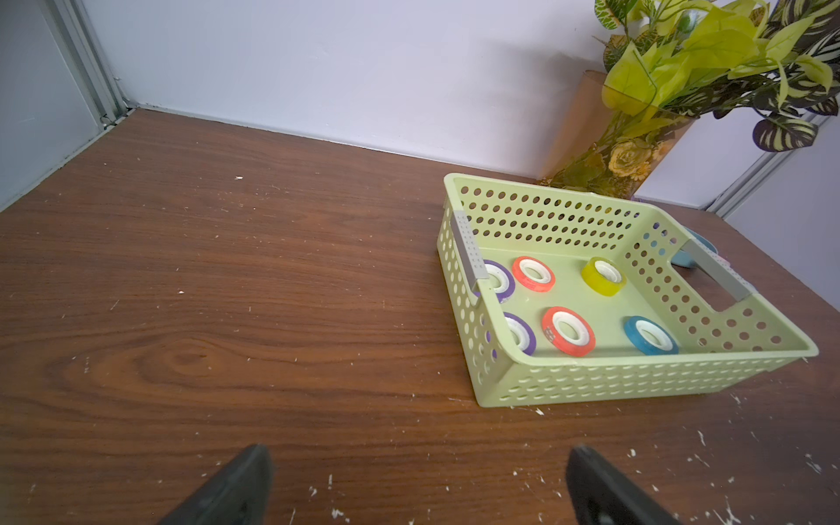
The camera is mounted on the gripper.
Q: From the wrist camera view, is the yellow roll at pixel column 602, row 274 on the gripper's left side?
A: No
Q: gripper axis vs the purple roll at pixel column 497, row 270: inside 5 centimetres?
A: No
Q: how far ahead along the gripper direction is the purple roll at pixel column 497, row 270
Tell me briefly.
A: Around 25.0 centimetres forward.
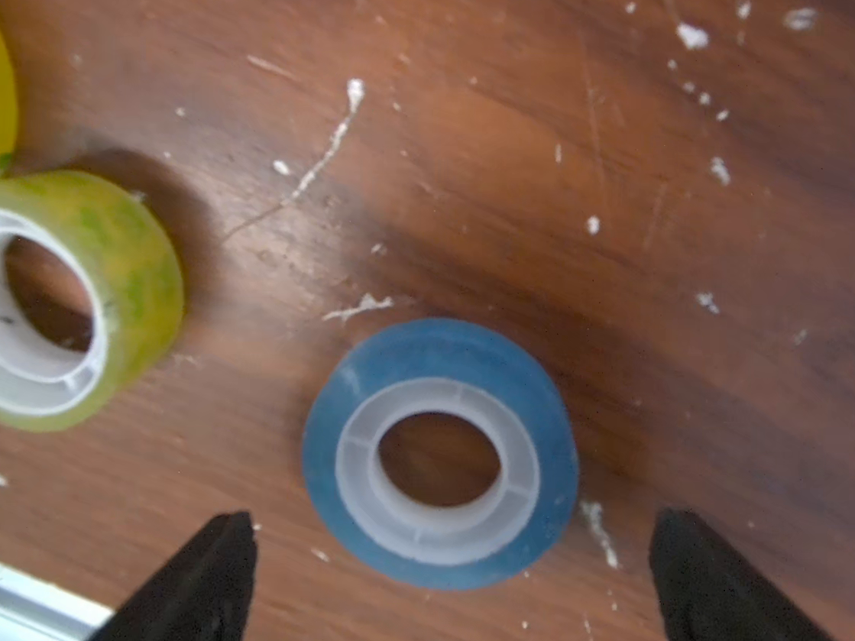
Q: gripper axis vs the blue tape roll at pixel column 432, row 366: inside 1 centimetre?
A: No
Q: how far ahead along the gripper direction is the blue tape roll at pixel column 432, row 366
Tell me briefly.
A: Around 1.6 centimetres forward.
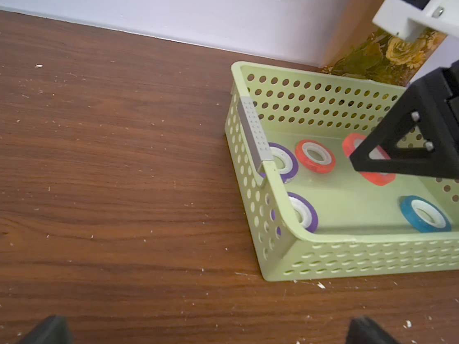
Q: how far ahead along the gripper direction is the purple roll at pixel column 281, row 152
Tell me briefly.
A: Around 24.7 centimetres forward.
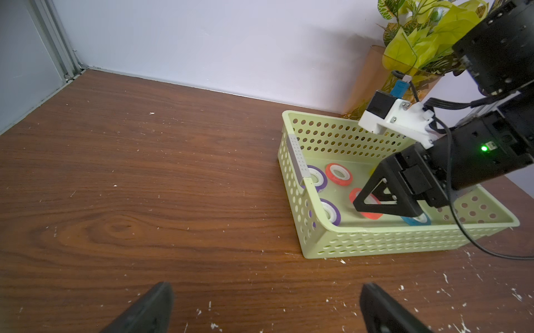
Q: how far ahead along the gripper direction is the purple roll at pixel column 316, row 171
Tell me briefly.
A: Around 25.1 centimetres forward.
